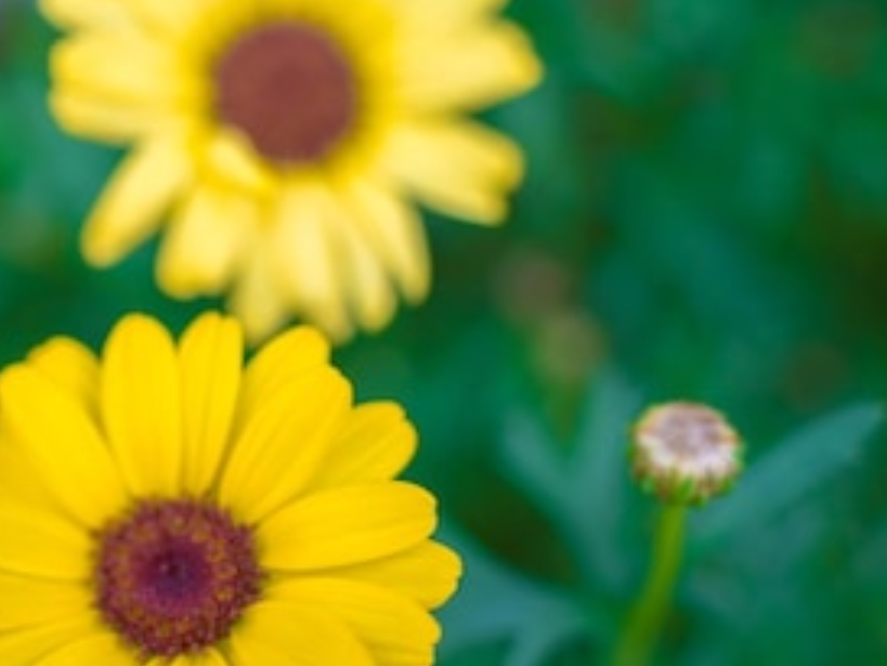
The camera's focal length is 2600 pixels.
Please report the distance between the lens and the dark brown flower center seen at 177,576. I need it in centimeters. Roughly is fine.
Relative to the camera, the dark brown flower center seen at 177,576 sits at a depth of 25 centimeters.
For this image, determine the depth of the green leaf seen at 791,472. I need it in centimeters. Roughly is fine.
The z-distance from the camera to the green leaf seen at 791,472 is 27 centimeters.
How much extra depth does the point at 820,99 have over the point at 229,394 in centimeters? Roughly is fine.
Along the optical axis, the point at 820,99 is offset behind the point at 229,394 by 16 centimeters.
Depth estimate for the point at 342,14, please. I need it in centimeters. Roughly is fine.
The point at 342,14 is at a depth of 32 centimeters.
